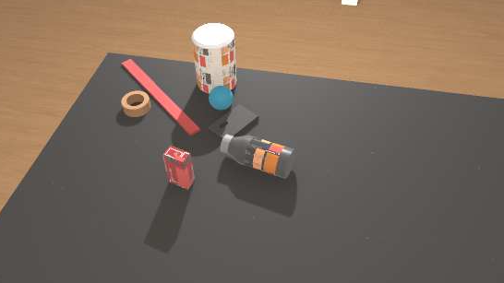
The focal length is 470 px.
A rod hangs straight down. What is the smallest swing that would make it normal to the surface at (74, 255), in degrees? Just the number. 0
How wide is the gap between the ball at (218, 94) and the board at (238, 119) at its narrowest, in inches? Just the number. 0.3
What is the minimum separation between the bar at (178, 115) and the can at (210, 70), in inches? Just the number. 2.3
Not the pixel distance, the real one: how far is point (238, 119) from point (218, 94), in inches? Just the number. 2.2
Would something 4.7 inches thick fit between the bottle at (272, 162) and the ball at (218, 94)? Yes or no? No
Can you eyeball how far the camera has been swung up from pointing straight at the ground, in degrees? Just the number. 43
